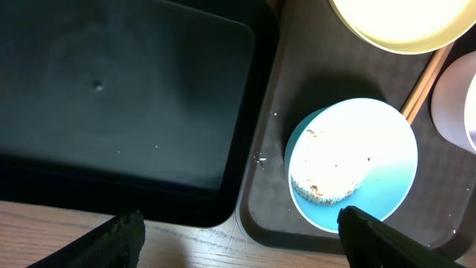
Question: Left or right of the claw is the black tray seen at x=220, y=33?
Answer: left

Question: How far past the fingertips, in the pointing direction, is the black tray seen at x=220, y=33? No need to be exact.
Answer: approximately 16 cm

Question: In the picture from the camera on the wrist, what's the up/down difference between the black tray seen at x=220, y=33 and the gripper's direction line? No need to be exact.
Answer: 6 cm up

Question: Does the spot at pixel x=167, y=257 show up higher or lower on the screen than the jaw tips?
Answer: lower

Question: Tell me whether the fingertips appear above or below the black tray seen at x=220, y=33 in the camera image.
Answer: below

